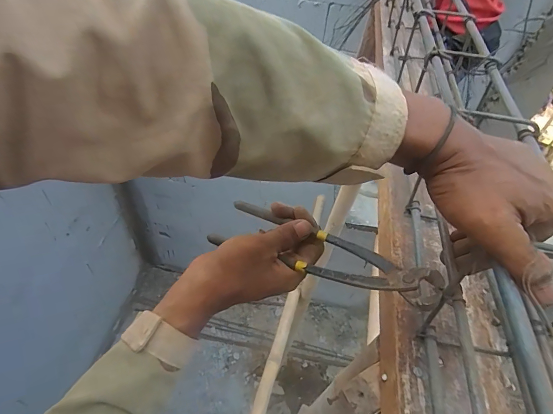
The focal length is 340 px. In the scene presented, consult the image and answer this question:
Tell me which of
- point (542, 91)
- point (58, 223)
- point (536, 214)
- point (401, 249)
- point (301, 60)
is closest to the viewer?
point (301, 60)

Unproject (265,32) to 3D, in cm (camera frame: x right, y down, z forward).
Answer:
(-0.6, -9.4, 18.4)

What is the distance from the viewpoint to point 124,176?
200 millimetres

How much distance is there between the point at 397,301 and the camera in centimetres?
35.3

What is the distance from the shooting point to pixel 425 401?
294mm

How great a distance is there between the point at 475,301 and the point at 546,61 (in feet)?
5.79

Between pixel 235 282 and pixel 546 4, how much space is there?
1918 millimetres

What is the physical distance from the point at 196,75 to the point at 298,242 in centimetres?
20.7

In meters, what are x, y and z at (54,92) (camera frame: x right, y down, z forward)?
(-0.101, -0.052, 0.154)

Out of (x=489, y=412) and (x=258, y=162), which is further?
(x=489, y=412)

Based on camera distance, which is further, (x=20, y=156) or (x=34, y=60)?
(x=20, y=156)

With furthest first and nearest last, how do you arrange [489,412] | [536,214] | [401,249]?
[401,249] > [489,412] > [536,214]

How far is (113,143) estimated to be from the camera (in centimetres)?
18.3

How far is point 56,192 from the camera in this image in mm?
2126

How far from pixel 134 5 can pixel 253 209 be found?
0.812 ft

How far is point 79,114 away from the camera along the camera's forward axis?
16.6 centimetres

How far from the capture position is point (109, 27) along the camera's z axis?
0.509ft

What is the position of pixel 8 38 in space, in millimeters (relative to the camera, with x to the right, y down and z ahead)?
(-111, -70, 140)

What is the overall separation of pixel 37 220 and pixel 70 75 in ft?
7.93

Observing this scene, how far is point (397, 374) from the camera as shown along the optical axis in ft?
1.02

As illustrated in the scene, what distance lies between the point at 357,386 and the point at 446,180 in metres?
0.24

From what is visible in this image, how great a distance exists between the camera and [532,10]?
1.48 m

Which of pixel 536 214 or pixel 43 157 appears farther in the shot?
pixel 536 214
